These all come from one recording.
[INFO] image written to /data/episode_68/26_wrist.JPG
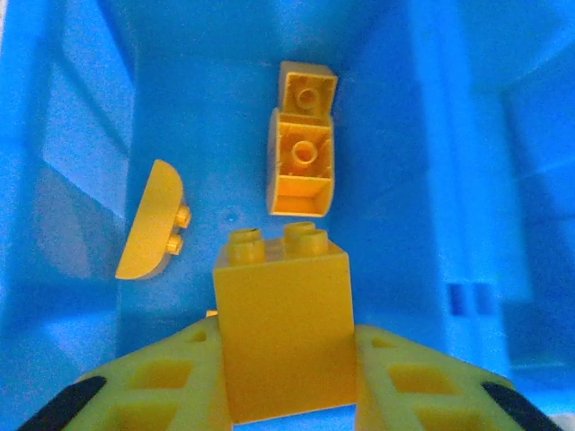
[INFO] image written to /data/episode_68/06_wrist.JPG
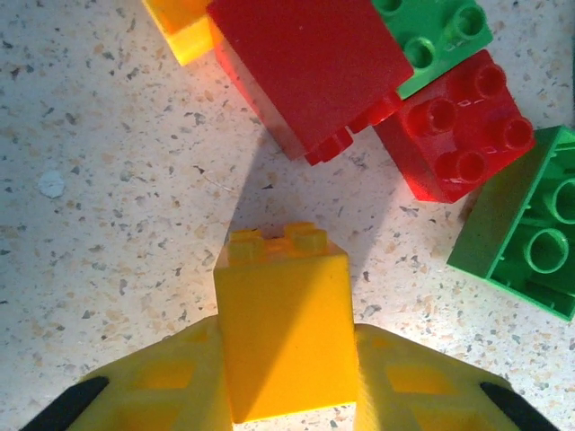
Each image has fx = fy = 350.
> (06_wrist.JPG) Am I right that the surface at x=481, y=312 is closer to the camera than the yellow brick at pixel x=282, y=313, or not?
No
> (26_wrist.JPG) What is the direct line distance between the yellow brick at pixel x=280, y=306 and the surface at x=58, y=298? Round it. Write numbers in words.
Ten centimetres
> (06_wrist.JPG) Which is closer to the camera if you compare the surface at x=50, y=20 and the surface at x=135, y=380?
The surface at x=135, y=380
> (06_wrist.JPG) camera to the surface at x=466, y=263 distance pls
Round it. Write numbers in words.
Eleven centimetres
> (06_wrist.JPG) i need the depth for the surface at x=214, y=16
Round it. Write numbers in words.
Seven centimetres
